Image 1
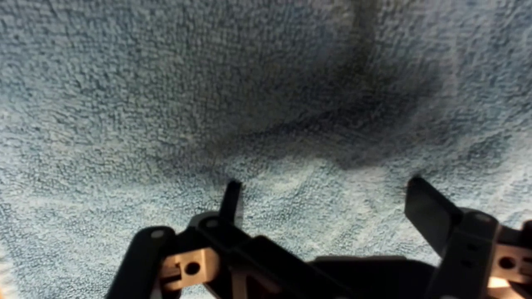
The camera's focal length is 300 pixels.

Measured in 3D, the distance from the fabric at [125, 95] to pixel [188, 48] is 34mm.
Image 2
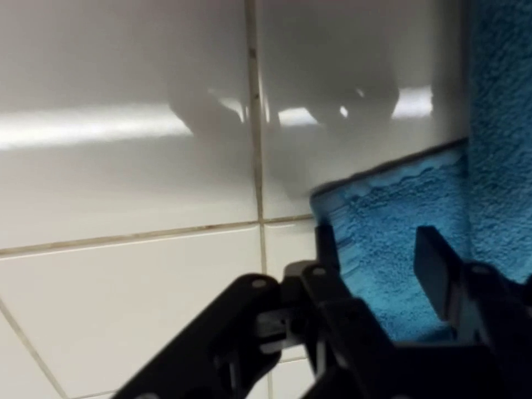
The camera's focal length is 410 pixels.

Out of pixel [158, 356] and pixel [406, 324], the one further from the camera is pixel [406, 324].
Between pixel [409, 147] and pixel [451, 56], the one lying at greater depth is pixel [409, 147].
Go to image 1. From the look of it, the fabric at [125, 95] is 124mm from the camera.
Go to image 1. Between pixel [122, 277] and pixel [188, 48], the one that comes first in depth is pixel [122, 277].
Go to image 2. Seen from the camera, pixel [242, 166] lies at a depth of 155mm.
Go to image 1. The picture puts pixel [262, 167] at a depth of 153mm.
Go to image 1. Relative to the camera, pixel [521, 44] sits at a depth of 117mm.
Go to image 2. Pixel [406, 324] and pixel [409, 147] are 106mm apart.
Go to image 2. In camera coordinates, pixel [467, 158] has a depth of 156mm.
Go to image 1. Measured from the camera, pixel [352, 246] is 203mm away.
